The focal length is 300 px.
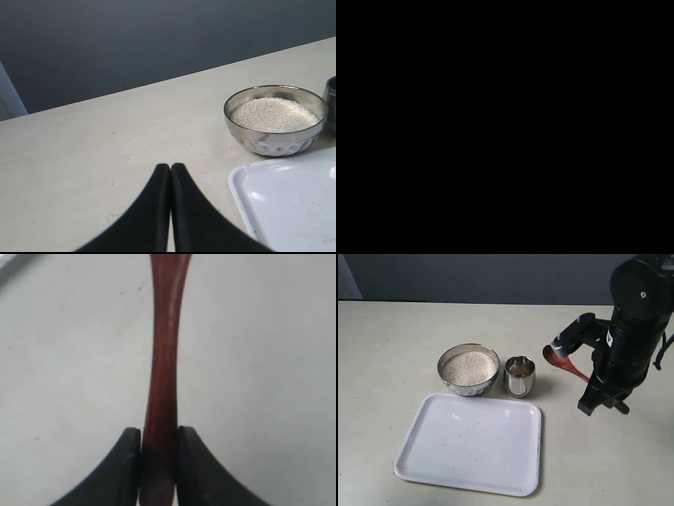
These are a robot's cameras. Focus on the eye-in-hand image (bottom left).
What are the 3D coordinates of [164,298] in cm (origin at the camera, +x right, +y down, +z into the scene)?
(-0.1, -2.6, 9.5)

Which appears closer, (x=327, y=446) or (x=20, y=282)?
(x=20, y=282)

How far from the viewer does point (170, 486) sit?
0.11 m

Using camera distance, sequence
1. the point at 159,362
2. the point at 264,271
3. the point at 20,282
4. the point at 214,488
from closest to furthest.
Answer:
the point at 214,488
the point at 159,362
the point at 20,282
the point at 264,271

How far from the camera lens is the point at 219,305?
0.790 ft

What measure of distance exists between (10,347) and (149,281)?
0.12 m

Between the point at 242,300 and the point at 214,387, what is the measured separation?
8.0 centimetres

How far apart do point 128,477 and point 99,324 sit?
16.5 cm

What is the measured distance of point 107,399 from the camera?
0.25m

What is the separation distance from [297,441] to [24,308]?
0.939ft

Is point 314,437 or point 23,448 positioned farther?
point 314,437

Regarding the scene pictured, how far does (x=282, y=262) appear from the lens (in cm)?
23.6

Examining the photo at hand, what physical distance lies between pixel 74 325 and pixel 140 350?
0.05 m

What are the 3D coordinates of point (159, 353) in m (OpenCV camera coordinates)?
(-0.003, -0.009, 0.100)

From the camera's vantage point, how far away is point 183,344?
0.814ft

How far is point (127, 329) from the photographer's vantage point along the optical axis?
23.2 cm

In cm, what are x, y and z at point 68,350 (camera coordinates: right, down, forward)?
(-7.7, -2.3, 22.8)

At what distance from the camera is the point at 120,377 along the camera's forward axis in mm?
247

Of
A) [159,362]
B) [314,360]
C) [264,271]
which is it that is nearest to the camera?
[159,362]

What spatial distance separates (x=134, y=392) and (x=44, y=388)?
0.07 m

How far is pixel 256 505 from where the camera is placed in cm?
6.9

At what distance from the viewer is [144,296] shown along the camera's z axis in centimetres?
22.5

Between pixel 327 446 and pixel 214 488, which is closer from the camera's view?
pixel 214 488
